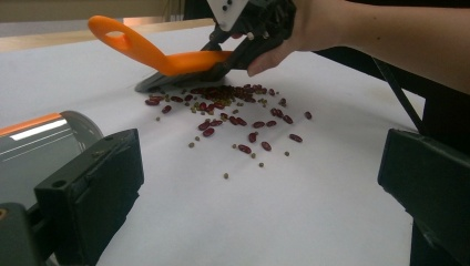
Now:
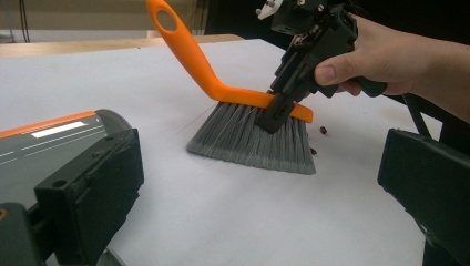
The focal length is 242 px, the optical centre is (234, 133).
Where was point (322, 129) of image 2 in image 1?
[306, 114]
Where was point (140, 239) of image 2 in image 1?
[116, 252]
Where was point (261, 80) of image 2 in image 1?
hidden
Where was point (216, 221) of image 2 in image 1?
[200, 223]
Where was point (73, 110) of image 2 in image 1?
[36, 113]
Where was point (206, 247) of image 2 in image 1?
[190, 253]
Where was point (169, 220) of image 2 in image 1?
[148, 227]
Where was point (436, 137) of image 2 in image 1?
[419, 114]
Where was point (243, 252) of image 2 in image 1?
[229, 254]
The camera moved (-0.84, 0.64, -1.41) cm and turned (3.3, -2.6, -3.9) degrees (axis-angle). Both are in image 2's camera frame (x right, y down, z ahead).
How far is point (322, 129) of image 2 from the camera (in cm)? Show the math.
In image 1: (306, 114)
Lens distortion: small
With the camera's turn undone = (306, 114) rotated by (-3.3, 2.6, 3.9) degrees = (319, 133)
Disparity in y = 133 - 129 = 4 px, too small to triangulate
Depth by eye ≈ 35.4 cm
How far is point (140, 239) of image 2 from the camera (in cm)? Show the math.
In image 1: (116, 252)
Lens distortion: small
With the camera's turn undone = (116, 252) rotated by (-3.3, 2.6, 3.9) degrees = (118, 259)
Disparity in x = 118 - 140 = -22 px
Pixels from centre = 118 - 234 = -116 px
Depth = (focal length · move right - pixels from centre · move ahead) / disparity = (242 · (-0.84) - (-116) · (-1.41)) / (-22) = (-203.28 - 163.56) / (-22) = -366.84 / (-22) = 16.7 cm
